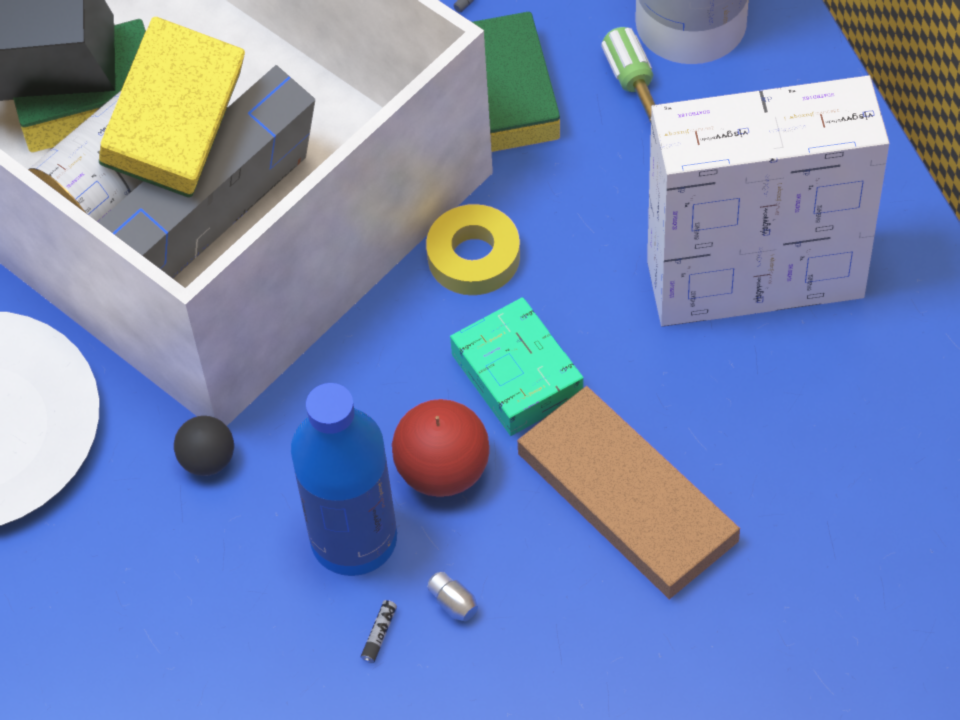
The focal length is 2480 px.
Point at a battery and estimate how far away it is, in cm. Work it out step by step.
Location: (378, 631)
Opposite edges: (366, 661), (391, 601)
Span in pixels = √((391 − 366)² + (661 − 601)²) = 65 px
Real span ≈ 4.6 cm
Depth = focal length × real span / span in pixels = 2480 × 4.6 / 65 = 175.5 cm
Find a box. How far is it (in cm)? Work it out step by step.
Location: (516, 366)
Opposite edges: (483, 318), (551, 412)
Span in pixels = √((551 − 483)² + (412 − 318)²) = 116 px
Real span ≈ 8.6 cm
Depth = focal length × real span / span in pixels = 2480 × 8.6 / 116 = 183.9 cm
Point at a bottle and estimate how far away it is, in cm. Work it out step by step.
Location: (344, 483)
Opposite edges: (298, 488), (387, 470)
Span in pixels = √((387 − 298)² + (488 − 470)²) = 91 px
Real span ≈ 6.0 cm
Depth = focal length × real span / span in pixels = 2480 × 6.0 / 91 = 163.5 cm
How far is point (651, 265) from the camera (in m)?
1.82
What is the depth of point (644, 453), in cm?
173.9
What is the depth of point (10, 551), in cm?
174.3
